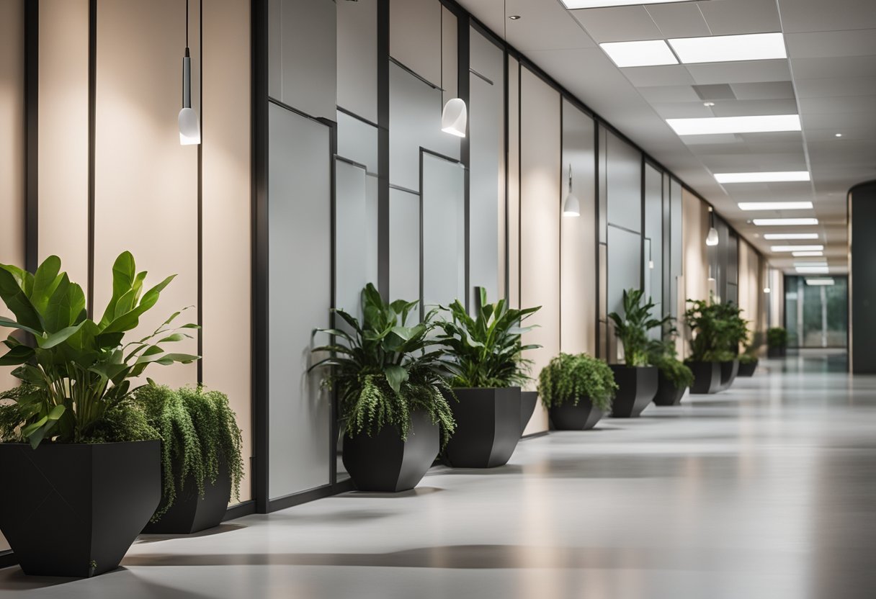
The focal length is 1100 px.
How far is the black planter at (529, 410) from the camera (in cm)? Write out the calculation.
Edge pixels: (522, 391), (521, 437)
Real span ≈ 41.2 cm
Span in the image = √((522 - 521)² + (437 - 391)²) = 46 px
Depth = focal length · real span / span in the image = 1100 · 41.2 / 46 = 985.2 cm
